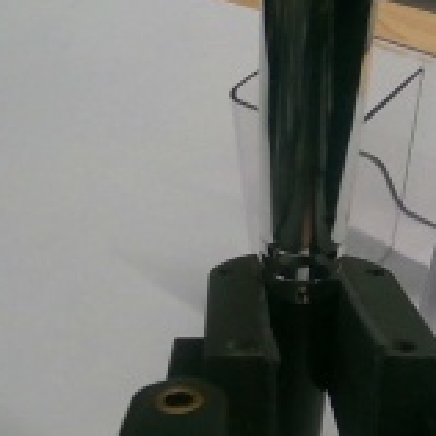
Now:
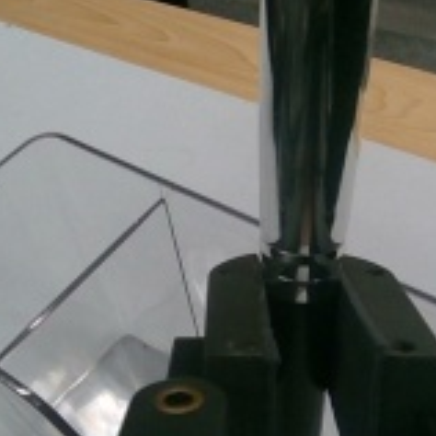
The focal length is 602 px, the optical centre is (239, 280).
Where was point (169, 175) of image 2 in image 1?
hidden
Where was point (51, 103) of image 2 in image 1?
[229, 49]
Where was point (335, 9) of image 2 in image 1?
on the gripper
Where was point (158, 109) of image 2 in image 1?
hidden
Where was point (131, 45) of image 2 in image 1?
hidden
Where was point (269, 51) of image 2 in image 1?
on the gripper
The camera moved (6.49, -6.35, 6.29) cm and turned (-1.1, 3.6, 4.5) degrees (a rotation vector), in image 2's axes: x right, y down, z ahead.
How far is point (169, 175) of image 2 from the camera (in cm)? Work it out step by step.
Match in image 1: hidden, so can't triangulate
Depth by eye ≈ 30.4 cm
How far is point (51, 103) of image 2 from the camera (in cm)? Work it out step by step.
Match in image 1: (229, 49)
Lens distortion: small
Corrected for the turn = (229, 49) rotated by (1.1, -3.6, -4.5) degrees = (172, 38)
Disparity in x = 172 - 51 = 121 px
Pixels from centre = 172 - 239 = -67 px
Depth = (focal length * move right - pixels from centre * move ahead) / disparity = (602 * 6.49 - (-67) * 6.29) / 121 = (3906.98 - (-421.43)) / 121 = 4328.41 / 121 = 35.8 cm
